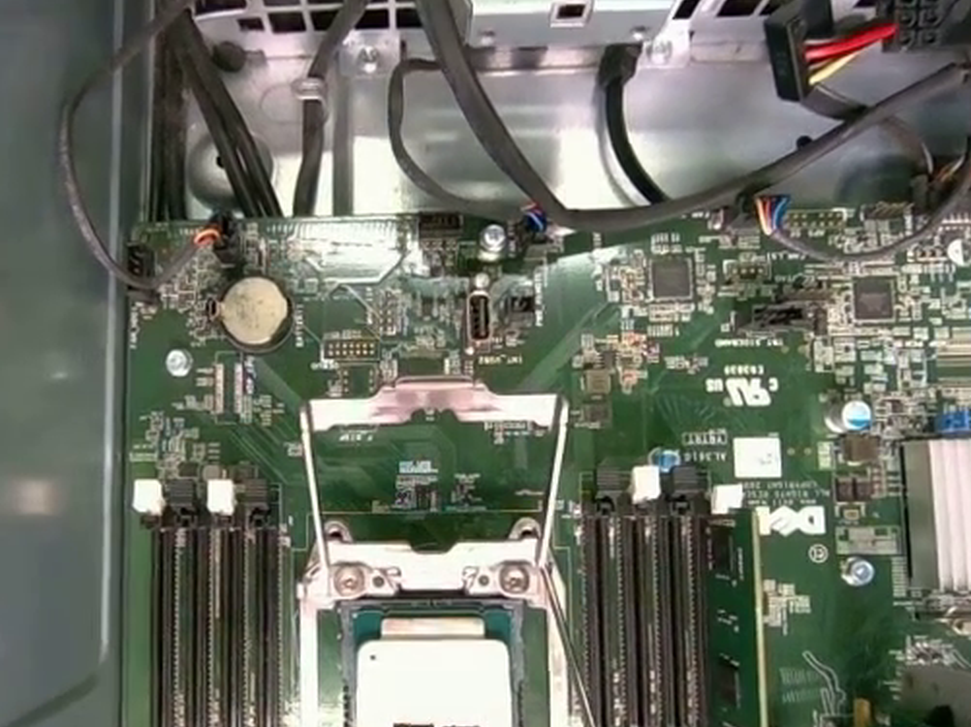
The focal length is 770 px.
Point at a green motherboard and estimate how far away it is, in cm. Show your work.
Location: (601, 462)
Opposite edges: (126, 549), (908, 549)
Size in pixels = 908 - 126 = 782 px
True size ≈ 22.4 cm
Distance from the camera = focal length * true size / size in pixels = 770 * 22.4 / 782 = 22.1 cm
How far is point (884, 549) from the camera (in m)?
0.22
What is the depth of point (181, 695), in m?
0.22
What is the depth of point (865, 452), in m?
0.21
